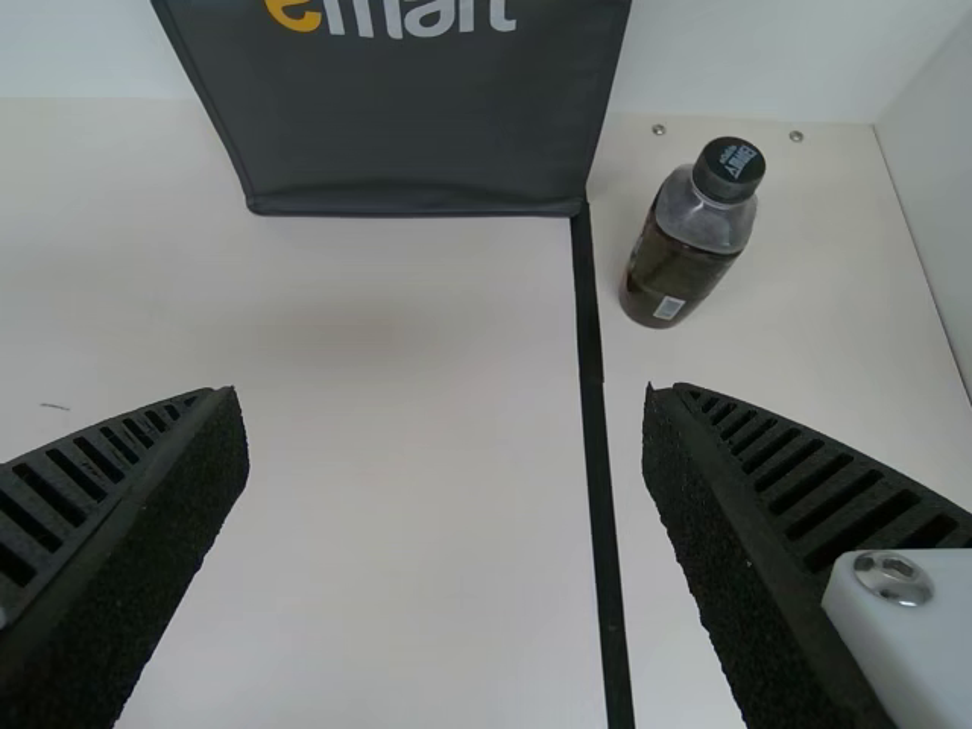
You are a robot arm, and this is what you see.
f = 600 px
Query: Is the cap's width under 9 cm? (yes/no)
Result: yes
Query: Where along the depth axis is the dark bag, counting from the camera (centimetres)?
Result: 42
Query: Teleop here, how wide is the bottle so I can set the jaws (centimetres)?
Result: 6
